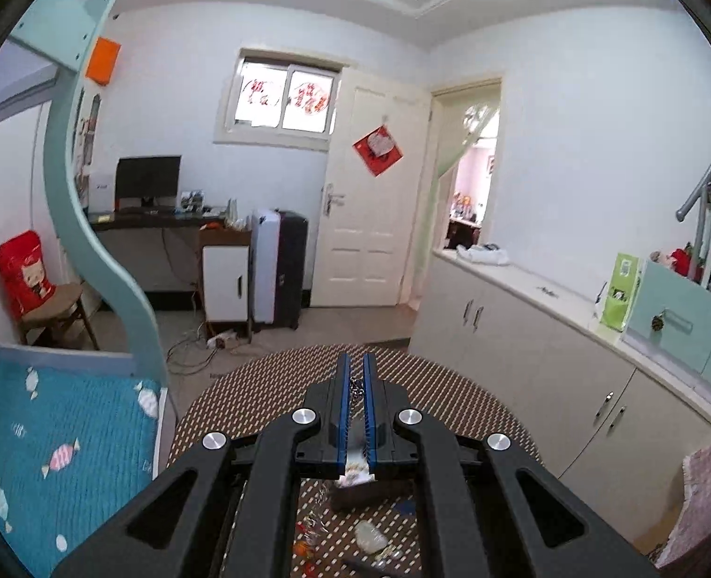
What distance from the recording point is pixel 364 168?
2.132 meters

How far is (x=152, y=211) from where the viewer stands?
147.1 centimetres

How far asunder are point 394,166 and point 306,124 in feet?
2.658

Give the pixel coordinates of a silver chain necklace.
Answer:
(355, 386)

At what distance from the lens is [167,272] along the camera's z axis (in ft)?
6.251

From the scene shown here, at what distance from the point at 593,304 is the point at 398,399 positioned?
1.480 m

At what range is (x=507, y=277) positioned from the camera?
1.182m

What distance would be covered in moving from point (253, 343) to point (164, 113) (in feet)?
5.904

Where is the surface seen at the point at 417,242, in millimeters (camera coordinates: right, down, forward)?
(561, -425, 2563)

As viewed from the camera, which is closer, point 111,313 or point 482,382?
point 482,382

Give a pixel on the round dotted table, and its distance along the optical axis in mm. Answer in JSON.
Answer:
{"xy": [261, 399], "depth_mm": 426}

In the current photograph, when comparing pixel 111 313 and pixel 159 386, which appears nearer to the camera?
pixel 159 386

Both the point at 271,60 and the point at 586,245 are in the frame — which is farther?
the point at 271,60

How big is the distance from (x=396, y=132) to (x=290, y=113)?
880mm

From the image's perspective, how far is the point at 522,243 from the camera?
4.839 ft

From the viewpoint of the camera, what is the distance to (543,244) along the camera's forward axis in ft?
4.376

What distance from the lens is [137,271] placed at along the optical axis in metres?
1.789

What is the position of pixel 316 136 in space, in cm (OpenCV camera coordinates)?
(-30.5, -120.4, 203.0)

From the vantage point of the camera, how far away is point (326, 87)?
6.417 feet
